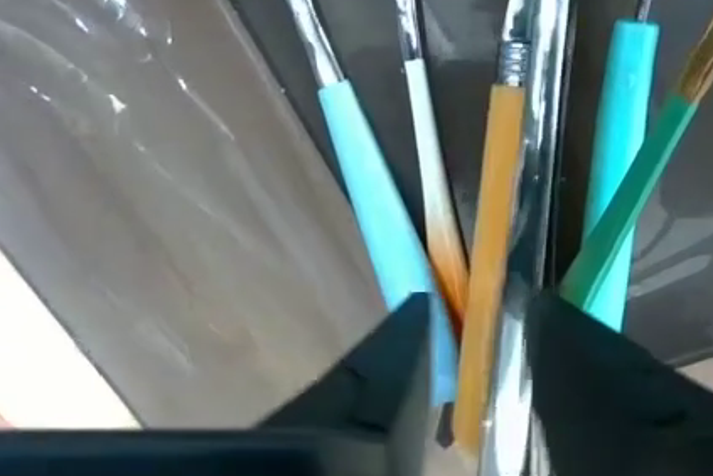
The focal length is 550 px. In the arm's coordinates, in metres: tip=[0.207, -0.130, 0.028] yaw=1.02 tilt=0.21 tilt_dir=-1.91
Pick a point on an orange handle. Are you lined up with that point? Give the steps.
Orange handle: at (491, 211)
Where the gripper would land: (484, 292)
Offset right in the picture ~ -0.001 m
Offset up in the picture ~ 0.016 m
Picture right, in the arm's axes = (cos(yaw), sin(yaw)) = (cos(1.02), sin(1.02)) = (0.523, 0.852)
Picture up, in the arm's axes = (-sin(yaw), cos(yaw)) = (-0.852, 0.523)
Move = offset right * picture right + offset up * picture up = -0.001 * (0.523, 0.852) + 0.016 * (-0.852, 0.523) = (-0.014, 0.008) m
New position = tip + move = (0.207, -0.130) + (-0.014, 0.008) = (0.193, -0.122) m
Distance to move = sqrt((-0.014)**2 + 0.008**2) = 0.016 m
Lined up (within 0.02 m)? 0.016 < 0.02, so yes
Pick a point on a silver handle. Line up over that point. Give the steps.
Silver handle: at (531, 161)
Where the gripper would land: (484, 292)
Offset right in the picture ~ 0.007 m
Offset up in the picture ~ 0.027 m
Picture right, in the arm's axes = (cos(yaw), sin(yaw)) = (cos(1.02), sin(1.02)) = (0.523, 0.852)
Picture up, in the arm's axes = (-sin(yaw), cos(yaw)) = (-0.852, 0.523)
Move = offset right * picture right + offset up * picture up = 0.007 * (0.523, 0.852) + 0.027 * (-0.852, 0.523) = (-0.019, 0.020) m
New position = tip + move = (0.207, -0.130) + (-0.019, 0.020) = (0.188, -0.110) m
Distance to move = sqrt((-0.019)**2 + 0.020**2) = 0.028 m
Lined up to begin with (within 0.02 m)? 0.028 >= 0.02, so no
